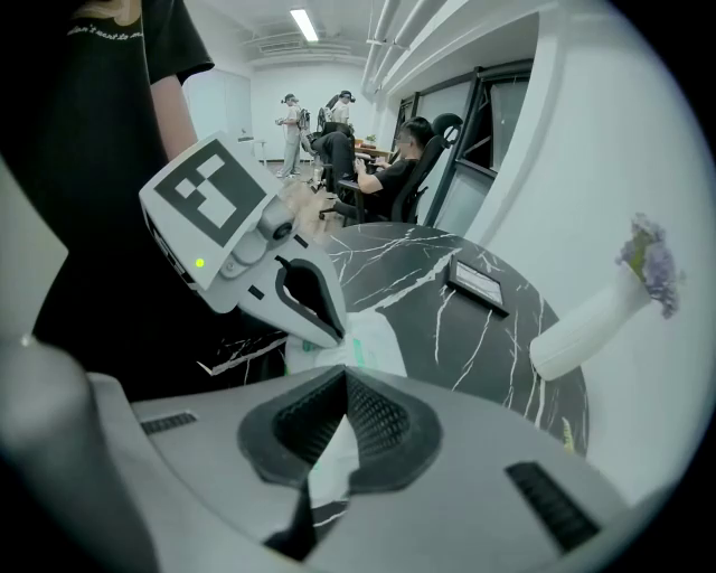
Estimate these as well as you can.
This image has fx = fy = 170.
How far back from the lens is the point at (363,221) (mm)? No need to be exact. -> 1041
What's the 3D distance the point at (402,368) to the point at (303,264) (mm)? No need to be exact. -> 146
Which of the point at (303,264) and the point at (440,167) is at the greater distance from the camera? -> point at (440,167)
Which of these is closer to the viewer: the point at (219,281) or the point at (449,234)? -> point at (219,281)
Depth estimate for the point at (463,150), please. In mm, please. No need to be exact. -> 1036
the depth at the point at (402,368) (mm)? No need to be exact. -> 162
